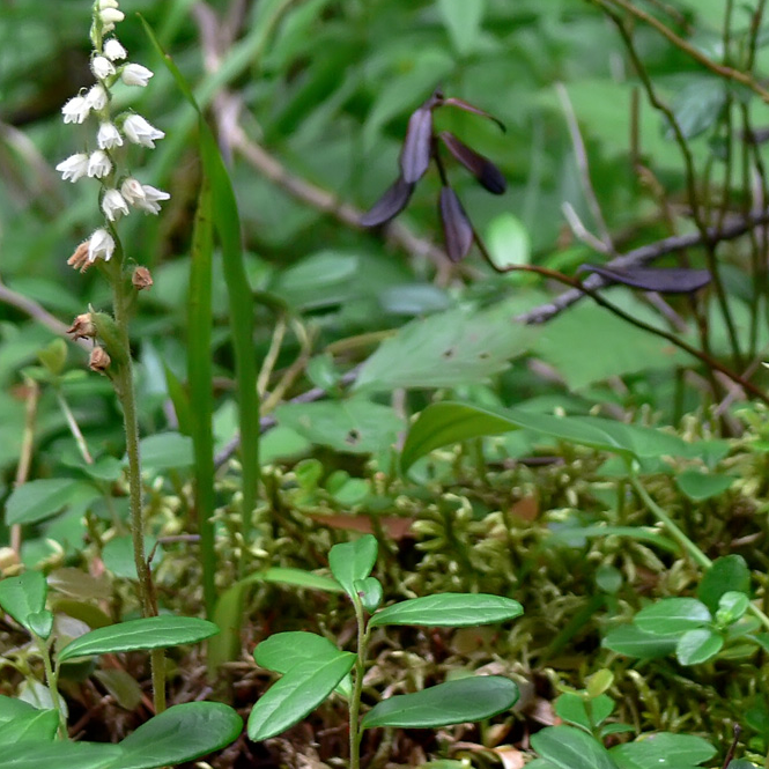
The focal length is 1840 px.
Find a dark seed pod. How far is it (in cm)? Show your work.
Position in the image: (653, 279)
Opposite edges: (581, 270), (708, 283)
Span in the image = √((708 - 581)² + (283 - 270)²) = 128 px
True span ≈ 2.4 cm
Depth = focal length × true span / span in the image = 1840 × 2.4 / 128 = 34.5 cm
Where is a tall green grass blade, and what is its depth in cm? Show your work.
Position in the image: (201, 397)
Opposite edges: (201, 199), (208, 614)
Span in the image = √((208 - 201)² + (614 - 199)²) = 415 px
True span ≈ 7.3 cm
Depth = focal length × true span / span in the image = 1840 × 7.3 / 415 = 32.4 cm
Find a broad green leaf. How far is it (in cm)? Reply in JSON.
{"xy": [30, 768], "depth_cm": 24.7}
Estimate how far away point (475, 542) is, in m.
0.371
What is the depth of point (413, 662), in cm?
34.0
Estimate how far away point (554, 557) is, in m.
0.364
